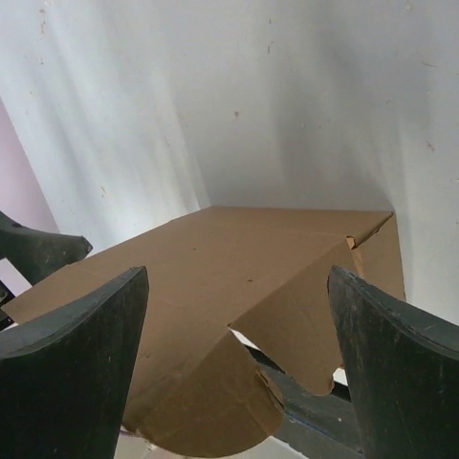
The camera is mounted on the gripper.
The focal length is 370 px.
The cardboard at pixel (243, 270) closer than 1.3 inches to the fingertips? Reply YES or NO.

NO.

